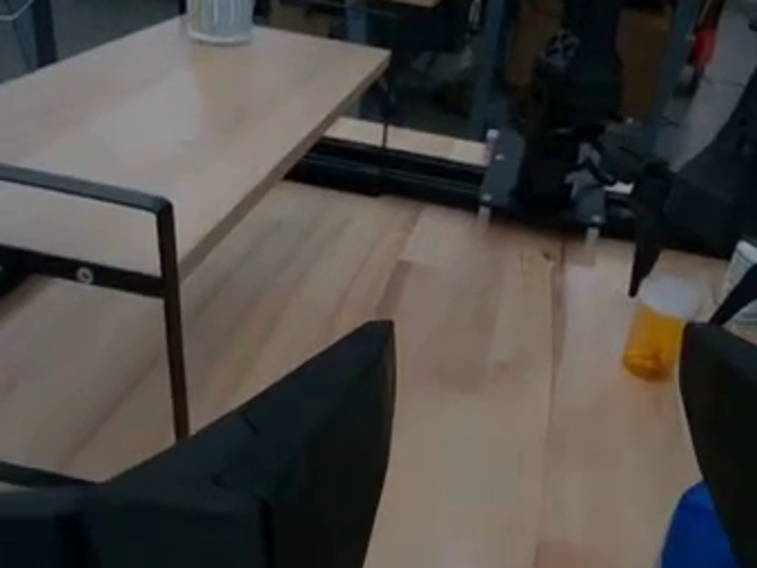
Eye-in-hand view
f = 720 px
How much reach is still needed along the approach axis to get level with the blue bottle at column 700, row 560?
13.5 cm

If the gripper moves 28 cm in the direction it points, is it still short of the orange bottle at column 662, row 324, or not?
yes

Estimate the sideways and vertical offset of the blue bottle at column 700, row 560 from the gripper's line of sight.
7.8 cm to the right, 17.1 cm down

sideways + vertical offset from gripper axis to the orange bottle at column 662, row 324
11.1 cm to the right, 17.3 cm down

